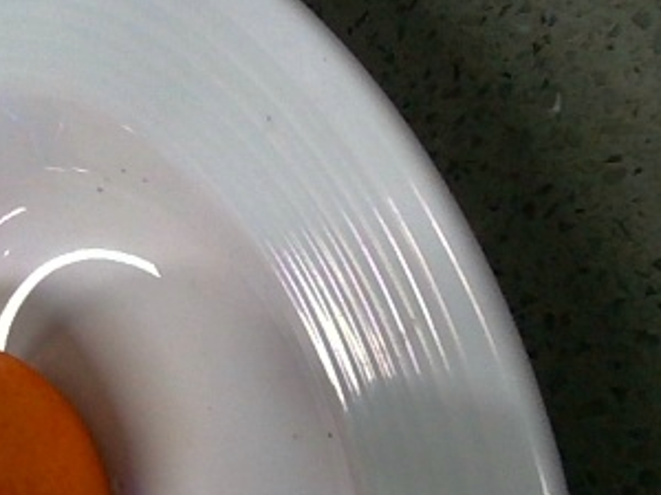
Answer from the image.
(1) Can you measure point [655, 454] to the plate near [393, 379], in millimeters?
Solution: roughly 39 mm
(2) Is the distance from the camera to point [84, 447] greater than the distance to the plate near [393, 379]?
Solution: yes
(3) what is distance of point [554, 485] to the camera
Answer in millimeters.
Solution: roughly 94 mm
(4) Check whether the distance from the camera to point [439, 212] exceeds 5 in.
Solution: no
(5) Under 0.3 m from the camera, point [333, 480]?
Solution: yes
